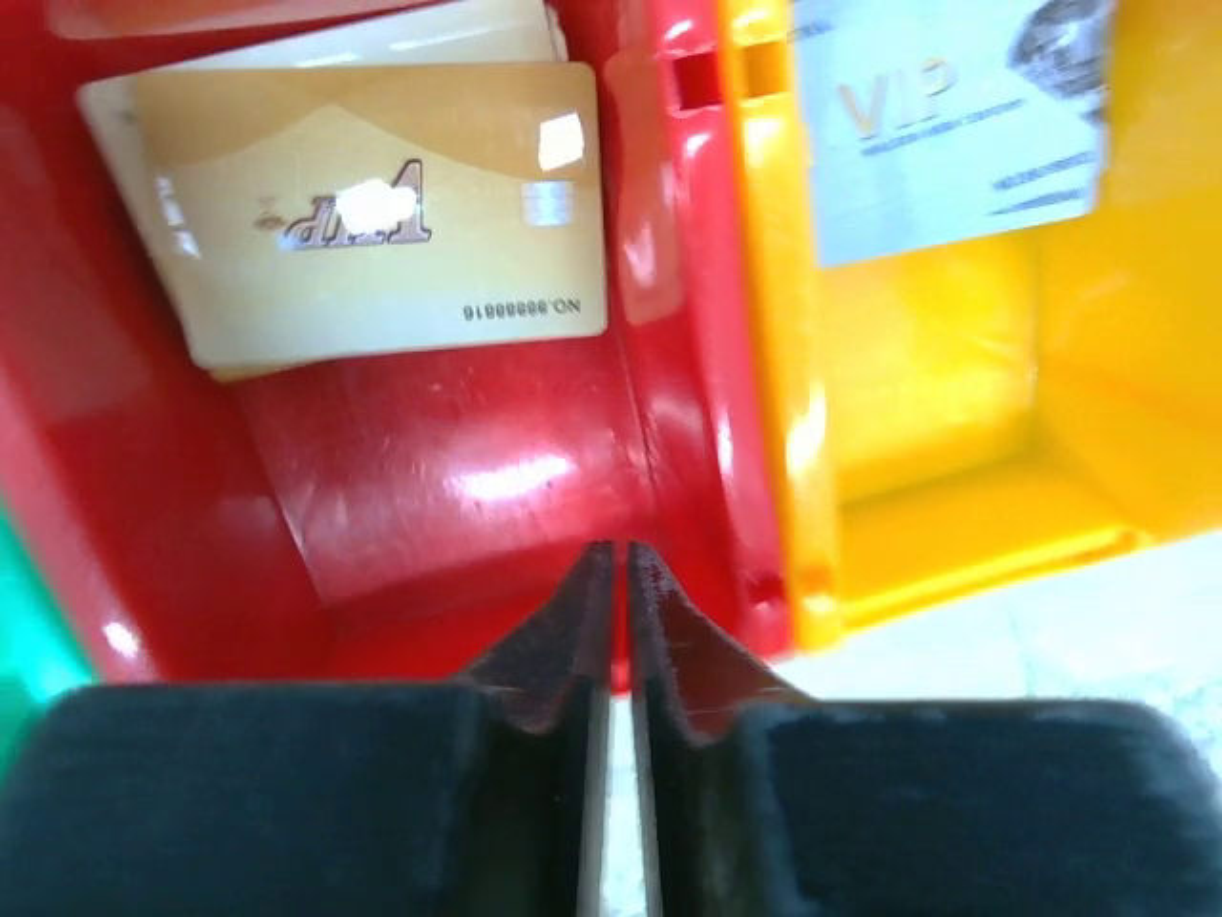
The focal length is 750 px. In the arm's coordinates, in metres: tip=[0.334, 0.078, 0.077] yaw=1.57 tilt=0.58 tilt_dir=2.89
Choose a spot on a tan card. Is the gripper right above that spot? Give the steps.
Tan card: pixel (354, 211)
Where the gripper would land: (584, 466)
Gap right in the image ≈ -0.048 m
Gap up in the image ≈ 0.067 m
Image right, in the arm's axes = (cos(yaw), sin(yaw)) = (cos(1.57), sin(1.57)) = (0.001, 1.000)
Image up, in the arm's axes = (-sin(yaw), cos(yaw)) = (-1.000, 0.001)
Move = gap right × image right + gap up × image up = -0.048 × (0.001, 1.000) + 0.067 × (-1.000, 0.001) = (-0.067, -0.048) m
New position = tip + move = (0.334, 0.078) + (-0.067, -0.048) = (0.267, 0.030) m
Length of the move = √((-0.067)² + (-0.048)²) = 0.082 m
Lined up (within 0.02 m)? 0.082 ≥ 0.02, so no
